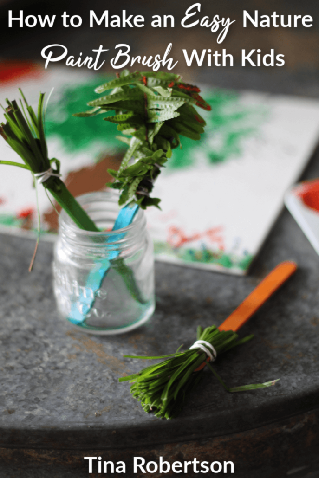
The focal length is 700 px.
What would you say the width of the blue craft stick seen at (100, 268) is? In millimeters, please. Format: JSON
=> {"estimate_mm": 9}
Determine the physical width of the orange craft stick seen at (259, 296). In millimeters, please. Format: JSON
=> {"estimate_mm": 11}
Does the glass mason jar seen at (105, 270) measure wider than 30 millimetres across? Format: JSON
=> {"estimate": true}
